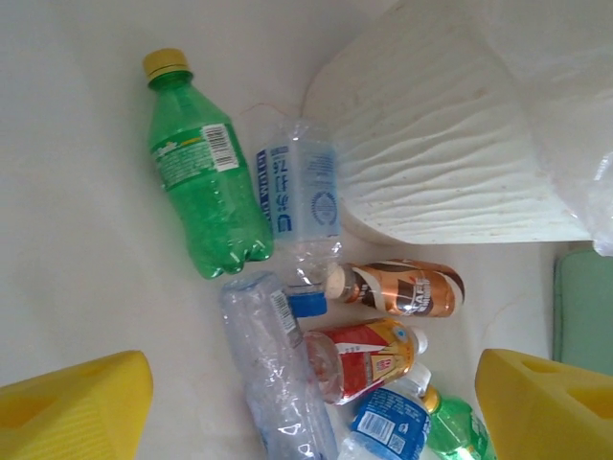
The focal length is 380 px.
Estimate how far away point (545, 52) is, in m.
0.184
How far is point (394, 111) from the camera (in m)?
0.269
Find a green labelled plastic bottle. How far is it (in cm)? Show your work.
Position in the image: (194, 148)
Edges: (158, 51), (241, 269)
Span in the image = √((241 − 158)² + (269 − 51)²) = 233 px
Physical span ≈ 15.8 cm
Depth = focal length × physical span / span in the image = 380 × 15.8 / 233 = 25.8 cm
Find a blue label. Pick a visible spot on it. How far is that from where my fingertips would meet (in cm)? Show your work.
Where the fingertips would meet: pixel (313, 369), depth ≈ 9.4 cm
Blue label: pixel (397, 424), depth ≈ 32.4 cm
Forward = object depth − fingertip depth = 32.4 − 9.4 = 23.0 cm
Right of the fingertips ≈ 7.6 cm
Down from the fingertips ≈ 13.4 cm
Straight-line distance = √(forward² + right² + down²) = √(23.0² + 7.6² + 13.4²) = 27.7 cm
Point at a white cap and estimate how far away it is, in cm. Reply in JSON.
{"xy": [420, 335], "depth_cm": 37.3}
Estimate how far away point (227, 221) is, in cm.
25.5
